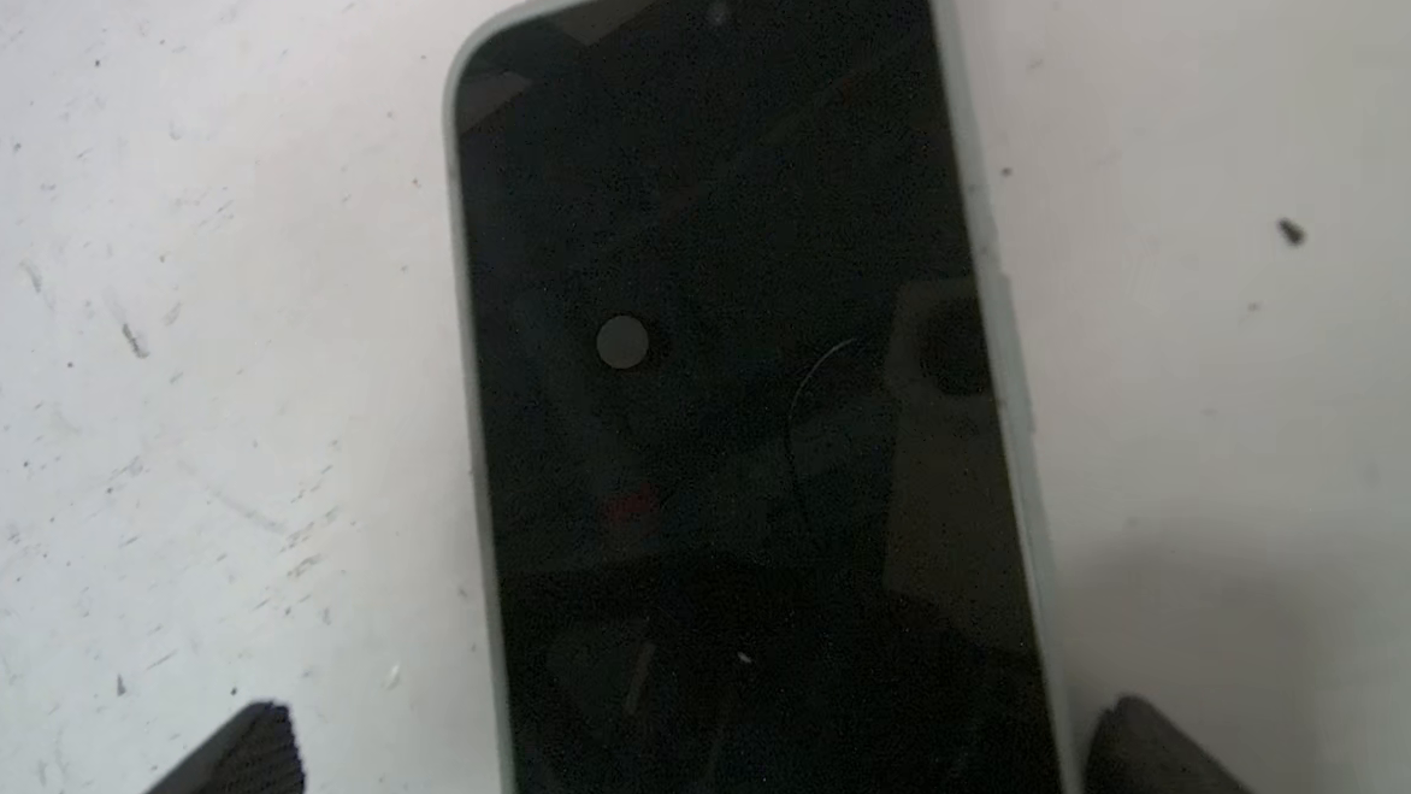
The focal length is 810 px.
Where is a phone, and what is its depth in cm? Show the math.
Location: (744, 445)
Edge pixels: (489, 537), (1006, 462)
Size in pixels = √((1006 - 489)² + (537 - 462)²) = 522 px
Physical size ≈ 6.9 cm
Distance from the camera = focal length × physical size / size in pixels = 810 × 6.9 / 522 = 10.7 cm
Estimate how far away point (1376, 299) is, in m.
0.093
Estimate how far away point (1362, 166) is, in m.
0.095
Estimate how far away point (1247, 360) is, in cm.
9.7
